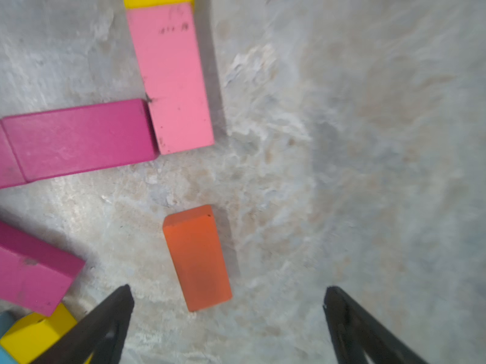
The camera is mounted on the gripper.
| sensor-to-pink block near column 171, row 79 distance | 9 cm. |
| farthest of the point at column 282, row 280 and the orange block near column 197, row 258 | The point at column 282, row 280. |
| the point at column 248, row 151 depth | 13 cm. |
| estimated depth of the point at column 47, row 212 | 11 cm. |
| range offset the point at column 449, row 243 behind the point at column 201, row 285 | 6 cm. |
